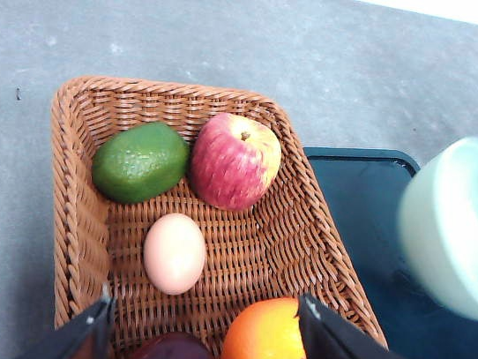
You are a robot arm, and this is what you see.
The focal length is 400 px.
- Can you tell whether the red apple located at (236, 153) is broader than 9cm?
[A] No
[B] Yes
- [A]
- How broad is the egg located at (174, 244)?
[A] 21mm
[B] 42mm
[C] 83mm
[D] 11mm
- [B]
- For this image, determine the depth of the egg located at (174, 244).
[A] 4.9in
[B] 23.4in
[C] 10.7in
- [C]
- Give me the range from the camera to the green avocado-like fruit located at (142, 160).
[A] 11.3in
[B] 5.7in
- [A]
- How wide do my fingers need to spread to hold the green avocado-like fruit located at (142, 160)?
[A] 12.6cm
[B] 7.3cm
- [B]
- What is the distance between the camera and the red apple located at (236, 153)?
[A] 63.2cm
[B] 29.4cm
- [B]
